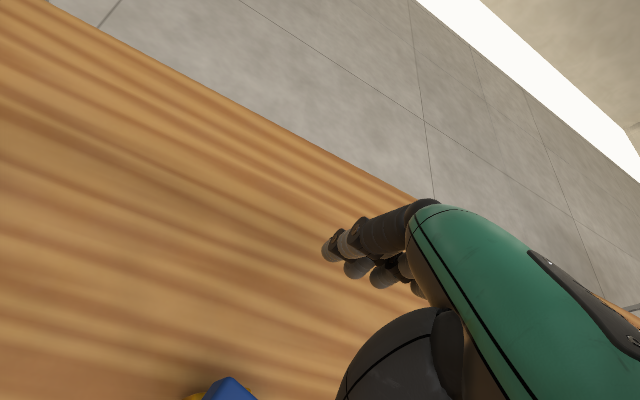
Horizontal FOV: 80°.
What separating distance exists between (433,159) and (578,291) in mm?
2445

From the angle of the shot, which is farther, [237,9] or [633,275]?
[633,275]

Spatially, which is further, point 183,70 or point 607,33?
point 607,33

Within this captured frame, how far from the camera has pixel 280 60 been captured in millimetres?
2007

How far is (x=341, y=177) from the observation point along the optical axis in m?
0.45

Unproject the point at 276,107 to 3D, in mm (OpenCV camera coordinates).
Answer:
(-205, -436, 1805)

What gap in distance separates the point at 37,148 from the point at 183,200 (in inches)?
4.22

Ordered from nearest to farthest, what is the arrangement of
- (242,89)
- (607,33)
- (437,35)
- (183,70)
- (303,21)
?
1. (183,70)
2. (242,89)
3. (303,21)
4. (437,35)
5. (607,33)

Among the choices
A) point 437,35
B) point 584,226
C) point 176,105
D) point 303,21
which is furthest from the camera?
point 437,35

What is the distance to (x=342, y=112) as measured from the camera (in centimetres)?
210.0

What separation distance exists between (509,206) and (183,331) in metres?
2.85

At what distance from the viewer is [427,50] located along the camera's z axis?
331.2 centimetres

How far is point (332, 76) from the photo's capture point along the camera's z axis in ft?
7.29

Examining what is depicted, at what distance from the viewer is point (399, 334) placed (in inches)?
3.79

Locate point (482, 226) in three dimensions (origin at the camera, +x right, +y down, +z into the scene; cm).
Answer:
(4.8, 0.8, 11.4)

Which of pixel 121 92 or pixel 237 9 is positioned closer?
pixel 121 92

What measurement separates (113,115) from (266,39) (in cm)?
187.7

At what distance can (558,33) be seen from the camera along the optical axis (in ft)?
18.95

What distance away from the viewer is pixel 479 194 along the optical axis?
2.55 m

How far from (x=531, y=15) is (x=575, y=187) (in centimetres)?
319.2

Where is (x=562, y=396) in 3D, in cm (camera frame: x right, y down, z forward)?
(4.1, 3.4, 6.5)

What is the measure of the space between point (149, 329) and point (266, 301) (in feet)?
0.31

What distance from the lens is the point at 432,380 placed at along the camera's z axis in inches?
3.45
